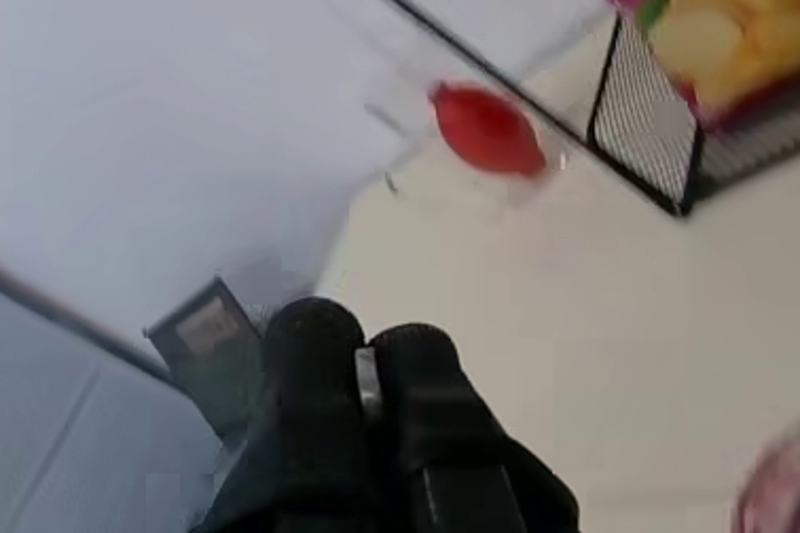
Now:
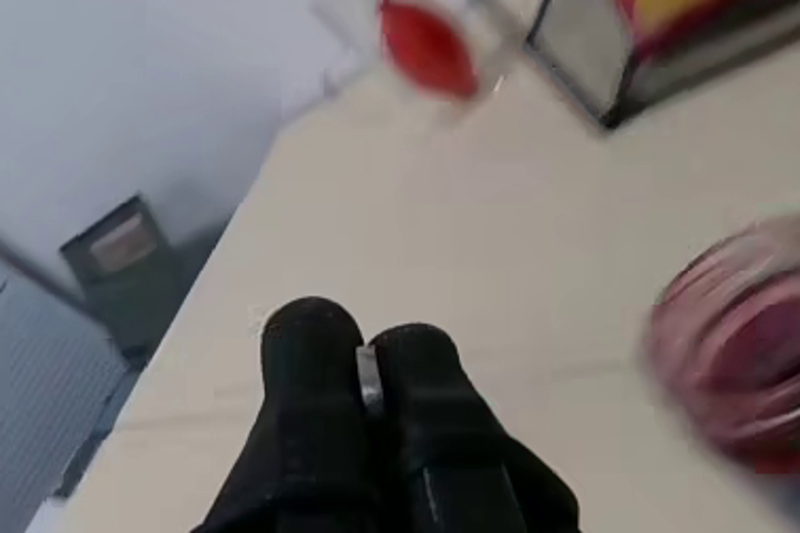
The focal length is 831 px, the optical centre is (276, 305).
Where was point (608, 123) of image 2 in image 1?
[679, 208]
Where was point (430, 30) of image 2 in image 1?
[486, 113]
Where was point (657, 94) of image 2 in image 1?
[731, 175]
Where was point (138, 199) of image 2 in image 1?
[219, 283]
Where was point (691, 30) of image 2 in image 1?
[759, 107]
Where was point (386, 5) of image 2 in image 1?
[438, 94]
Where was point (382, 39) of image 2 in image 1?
[437, 125]
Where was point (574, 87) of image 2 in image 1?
[640, 178]
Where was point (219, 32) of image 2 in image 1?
[279, 120]
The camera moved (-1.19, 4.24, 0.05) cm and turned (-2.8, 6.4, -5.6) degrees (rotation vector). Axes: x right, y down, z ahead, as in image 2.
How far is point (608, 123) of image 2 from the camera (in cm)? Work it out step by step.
In image 1: (679, 208)
Lens distortion: small
Without the rotation = (679, 208) rotated by (2.8, -6.4, 5.6) degrees = (581, 206)
Parallax in y = 206 - 123 = 83 px
Pixels from centre = 206 - 305 = -99 px
Depth = (focal length · move down - pixels from centre · move ahead) / parallax = (831 · 4.24 - (-99) · 0.05) / 83 = (3523.44 - (-4.95)) / 83 = 3528.39 / 83 = 42.5 cm
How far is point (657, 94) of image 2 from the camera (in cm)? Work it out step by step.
In image 1: (731, 175)
Lens distortion: small
Without the rotation = (731, 175) rotated by (2.8, -6.4, 5.6) degrees = (631, 180)
Parallax in y = 180 - 94 = 86 px
Pixels from centre = 180 - 305 = -125 px
Depth = (focal length · move down - pixels from centre · move ahead) / parallax = (831 · 4.24 - (-125) · 0.05) / 86 = (3523.44 - (-6.25)) / 86 = 3529.69 / 86 = 41.0 cm
